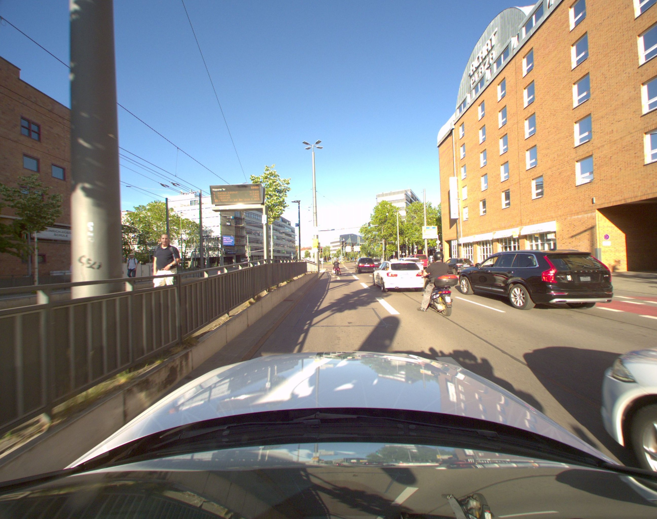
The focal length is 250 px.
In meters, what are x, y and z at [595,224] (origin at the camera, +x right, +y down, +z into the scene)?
(17.58, -2.23, 16.46)

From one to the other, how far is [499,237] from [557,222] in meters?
6.37

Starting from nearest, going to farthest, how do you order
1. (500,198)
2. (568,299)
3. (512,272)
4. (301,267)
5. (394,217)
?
(568,299), (512,272), (301,267), (500,198), (394,217)

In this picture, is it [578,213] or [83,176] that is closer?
[83,176]

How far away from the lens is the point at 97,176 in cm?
236

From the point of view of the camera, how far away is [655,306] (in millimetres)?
7318

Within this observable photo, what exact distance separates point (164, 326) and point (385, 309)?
231 inches

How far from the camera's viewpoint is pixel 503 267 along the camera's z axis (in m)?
8.13

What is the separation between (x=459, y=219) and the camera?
3449 centimetres

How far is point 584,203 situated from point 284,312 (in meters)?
22.2

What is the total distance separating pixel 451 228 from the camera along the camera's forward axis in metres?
37.2

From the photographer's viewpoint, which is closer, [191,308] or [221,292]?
[191,308]

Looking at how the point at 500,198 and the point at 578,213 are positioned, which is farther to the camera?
the point at 500,198

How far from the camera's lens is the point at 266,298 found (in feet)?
21.5

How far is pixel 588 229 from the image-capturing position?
16.9m

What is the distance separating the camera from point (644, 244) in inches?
640

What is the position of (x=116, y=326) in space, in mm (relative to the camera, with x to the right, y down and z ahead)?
(-1979, 618, 2252)

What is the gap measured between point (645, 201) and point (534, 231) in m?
6.50

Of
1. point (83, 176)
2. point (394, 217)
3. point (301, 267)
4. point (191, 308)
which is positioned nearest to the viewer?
point (83, 176)

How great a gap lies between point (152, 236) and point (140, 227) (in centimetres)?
656

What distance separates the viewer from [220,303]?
14.2ft

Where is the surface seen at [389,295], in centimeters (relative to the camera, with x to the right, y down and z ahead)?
(240, 156, 1049)

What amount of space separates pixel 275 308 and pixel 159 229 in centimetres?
8055
